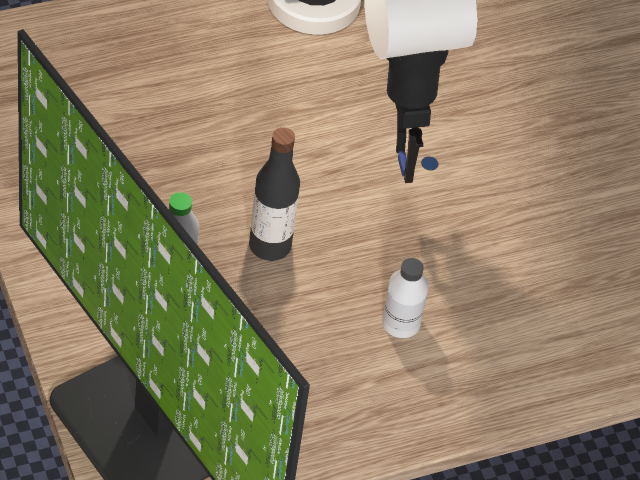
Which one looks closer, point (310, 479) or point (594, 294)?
point (310, 479)

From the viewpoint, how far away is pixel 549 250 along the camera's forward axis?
131.88 inches

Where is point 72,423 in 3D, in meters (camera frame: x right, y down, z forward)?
(-0.322, 0.239, 3.083)

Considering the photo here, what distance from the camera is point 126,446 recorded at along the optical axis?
120.81 inches

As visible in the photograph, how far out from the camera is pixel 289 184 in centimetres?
317.8

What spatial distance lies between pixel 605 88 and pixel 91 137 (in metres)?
1.027

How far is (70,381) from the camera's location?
3.123 meters

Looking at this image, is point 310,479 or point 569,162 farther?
point 569,162

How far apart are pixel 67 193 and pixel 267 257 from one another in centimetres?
41.6

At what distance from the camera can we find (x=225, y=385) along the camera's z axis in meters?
2.776

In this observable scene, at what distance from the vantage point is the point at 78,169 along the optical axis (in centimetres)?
289.0

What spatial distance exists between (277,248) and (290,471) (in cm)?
61.0

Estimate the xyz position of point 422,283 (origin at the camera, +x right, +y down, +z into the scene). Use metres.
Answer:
(0.137, 0.058, 3.163)

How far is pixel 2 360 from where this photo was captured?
412.4 centimetres

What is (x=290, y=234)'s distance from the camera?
3.266 m

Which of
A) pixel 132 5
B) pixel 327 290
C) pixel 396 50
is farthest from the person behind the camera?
pixel 132 5

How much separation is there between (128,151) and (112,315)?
446 mm
